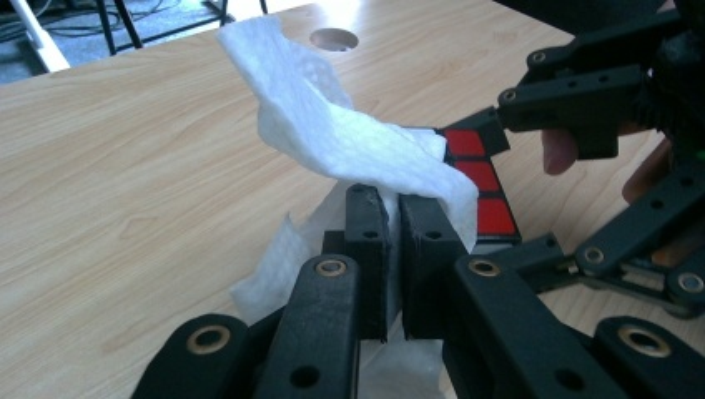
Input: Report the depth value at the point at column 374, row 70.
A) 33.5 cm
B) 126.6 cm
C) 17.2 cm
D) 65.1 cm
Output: A
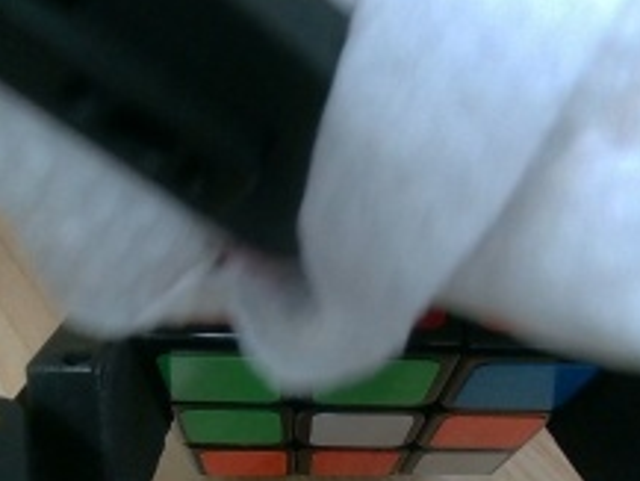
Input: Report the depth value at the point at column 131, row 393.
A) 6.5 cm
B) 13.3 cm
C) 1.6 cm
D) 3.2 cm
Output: A
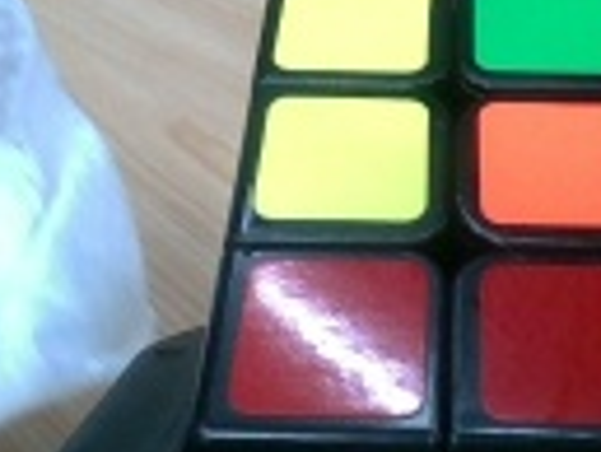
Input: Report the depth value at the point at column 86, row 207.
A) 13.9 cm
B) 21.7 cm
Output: A
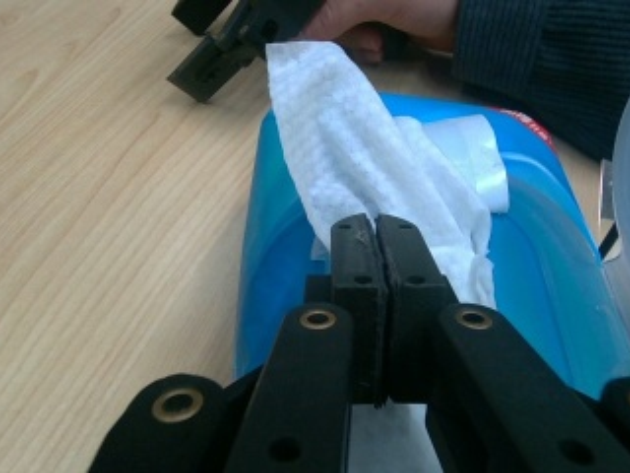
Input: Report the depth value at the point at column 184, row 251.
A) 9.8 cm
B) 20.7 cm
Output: B
